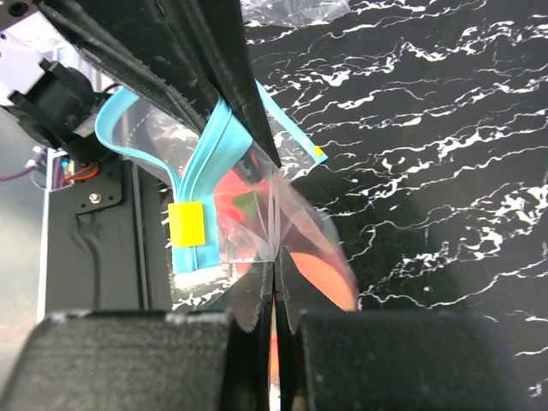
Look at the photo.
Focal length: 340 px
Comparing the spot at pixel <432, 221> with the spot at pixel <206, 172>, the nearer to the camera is the spot at pixel <206, 172>.
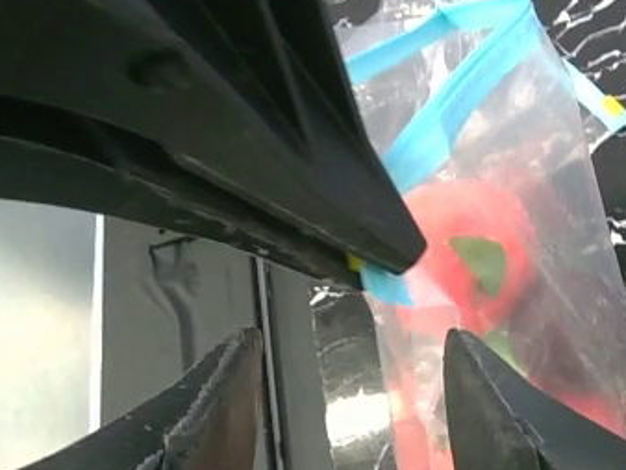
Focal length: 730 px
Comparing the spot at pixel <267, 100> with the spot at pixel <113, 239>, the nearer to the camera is the spot at pixel <267, 100>.
